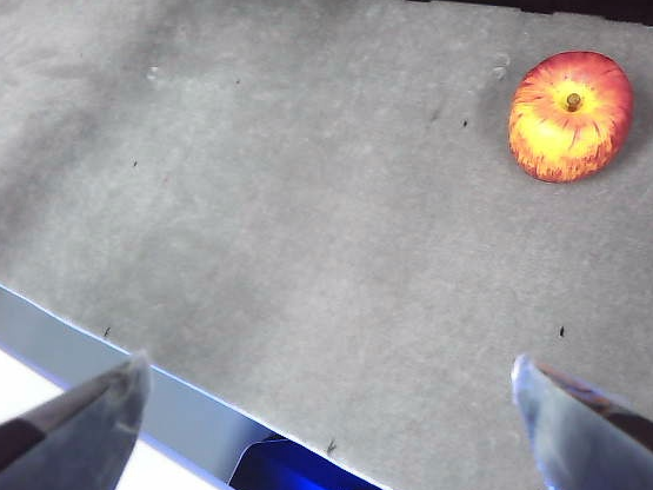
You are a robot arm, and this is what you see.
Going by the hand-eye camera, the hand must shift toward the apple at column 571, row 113 up.
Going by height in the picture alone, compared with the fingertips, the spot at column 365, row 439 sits lower.
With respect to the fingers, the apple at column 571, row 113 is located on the right.
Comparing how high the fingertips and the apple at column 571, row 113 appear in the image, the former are lower.
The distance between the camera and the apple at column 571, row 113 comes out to 11.9 inches.
